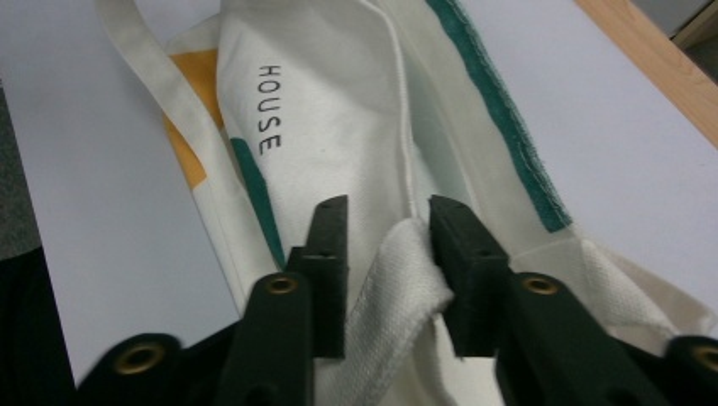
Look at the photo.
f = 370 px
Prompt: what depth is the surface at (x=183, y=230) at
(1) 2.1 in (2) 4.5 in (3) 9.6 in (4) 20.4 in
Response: (3)

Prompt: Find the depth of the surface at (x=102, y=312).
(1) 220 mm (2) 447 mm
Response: (1)

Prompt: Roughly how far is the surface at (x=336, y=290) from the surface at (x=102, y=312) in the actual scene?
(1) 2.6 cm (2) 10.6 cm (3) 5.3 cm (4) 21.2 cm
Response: (4)

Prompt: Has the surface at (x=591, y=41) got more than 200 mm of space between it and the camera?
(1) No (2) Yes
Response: (2)

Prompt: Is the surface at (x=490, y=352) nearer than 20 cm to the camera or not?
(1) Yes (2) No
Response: (1)

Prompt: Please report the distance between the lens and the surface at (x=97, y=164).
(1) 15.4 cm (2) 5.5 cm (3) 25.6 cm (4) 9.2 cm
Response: (3)

